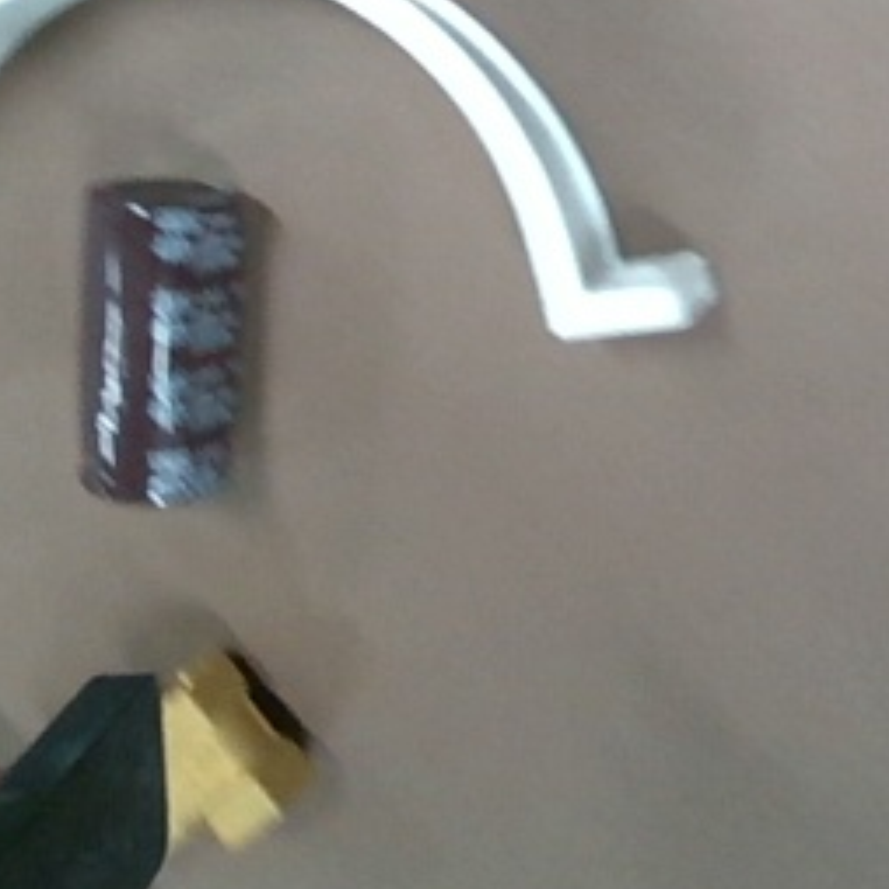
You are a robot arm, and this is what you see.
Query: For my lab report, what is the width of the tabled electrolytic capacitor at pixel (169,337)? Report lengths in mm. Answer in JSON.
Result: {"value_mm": 29}
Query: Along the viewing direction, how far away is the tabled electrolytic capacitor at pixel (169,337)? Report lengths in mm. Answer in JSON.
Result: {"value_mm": 259}
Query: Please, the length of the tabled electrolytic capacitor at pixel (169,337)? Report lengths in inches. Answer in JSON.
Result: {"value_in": 2.5}
